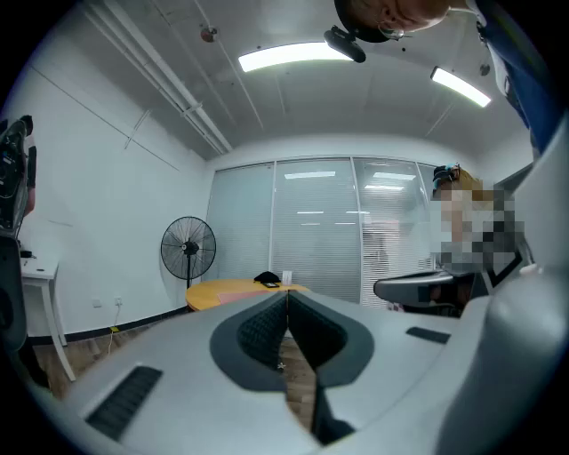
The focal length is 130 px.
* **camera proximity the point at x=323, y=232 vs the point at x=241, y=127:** The point at x=323, y=232
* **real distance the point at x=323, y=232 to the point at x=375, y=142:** 1.63 m
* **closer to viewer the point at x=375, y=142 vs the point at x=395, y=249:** The point at x=395, y=249
